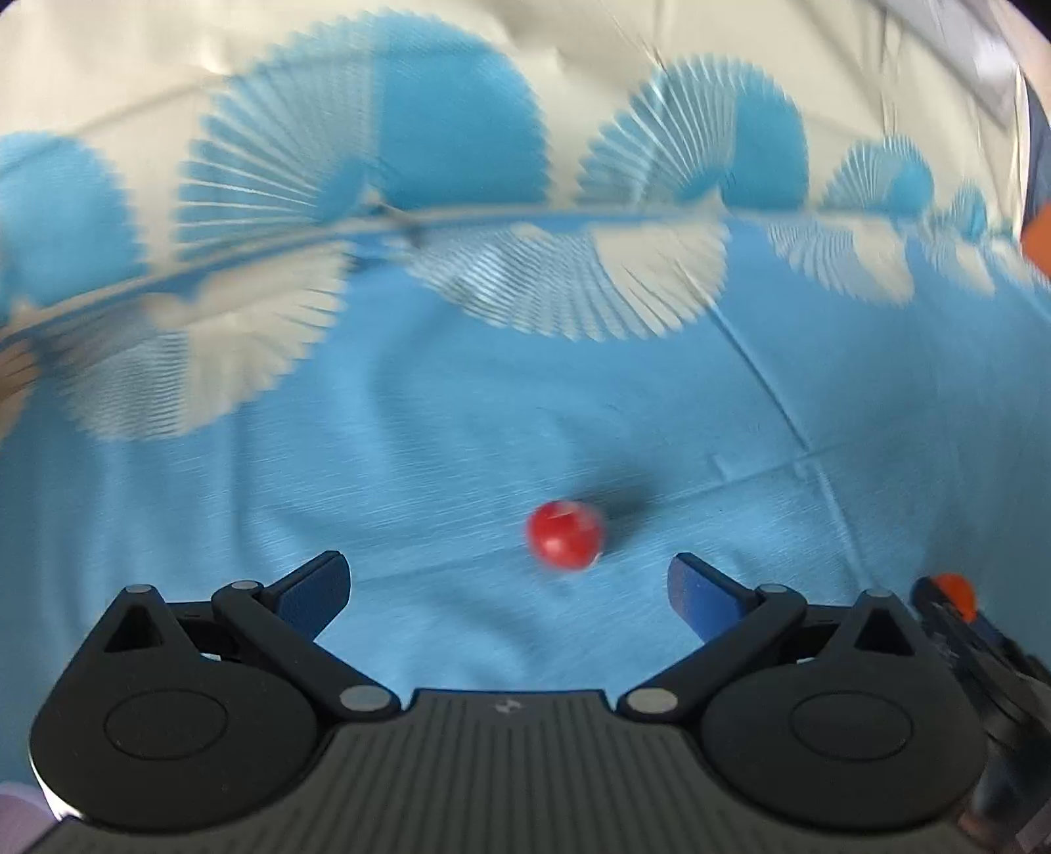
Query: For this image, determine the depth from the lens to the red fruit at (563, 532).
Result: About 198 mm.
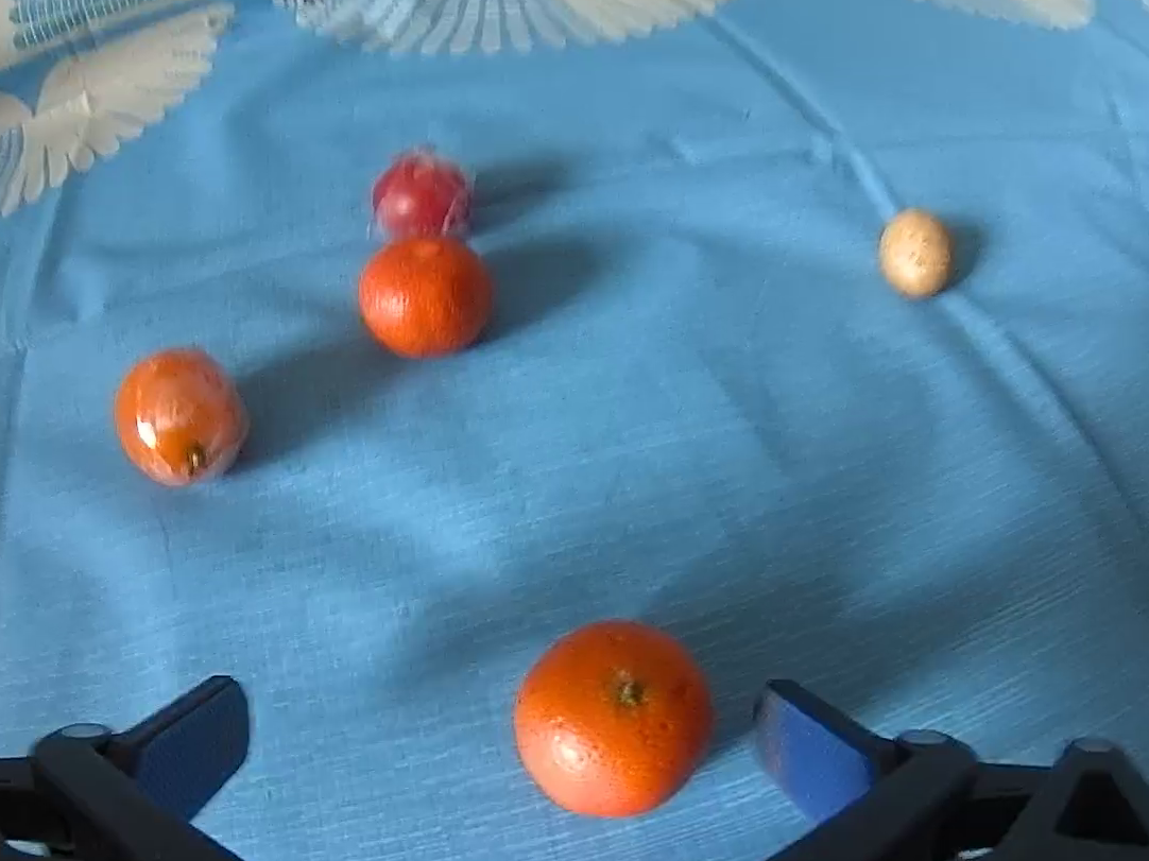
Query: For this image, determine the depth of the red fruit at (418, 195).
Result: About 232 mm.
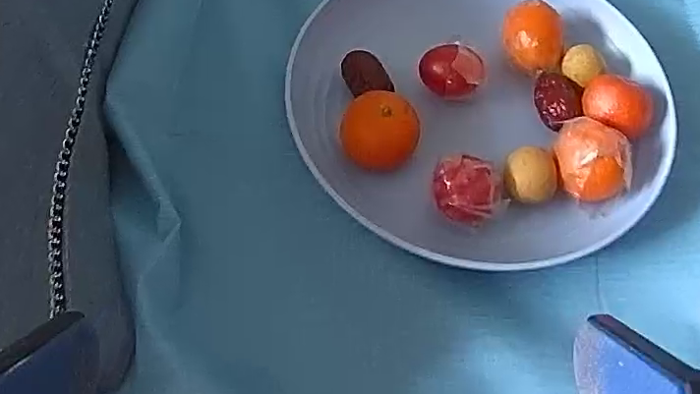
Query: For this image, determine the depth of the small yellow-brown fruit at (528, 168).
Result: About 334 mm.
